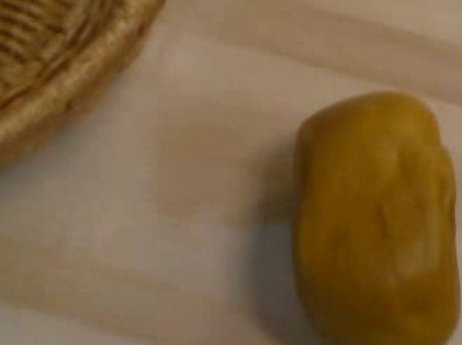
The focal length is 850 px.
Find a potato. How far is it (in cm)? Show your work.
Location: (377, 230)
Endpoints: (293, 233), (455, 227)
Apparent size = √((455 − 293)² + (233 − 227)²) = 162 px
True size ≈ 4.9 cm
Depth = focal length × true size ÷ apparent size = 850 × 4.9 ÷ 162 = 25.7 cm
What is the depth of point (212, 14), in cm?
31.4
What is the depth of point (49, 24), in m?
0.30
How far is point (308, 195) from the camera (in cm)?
25.9
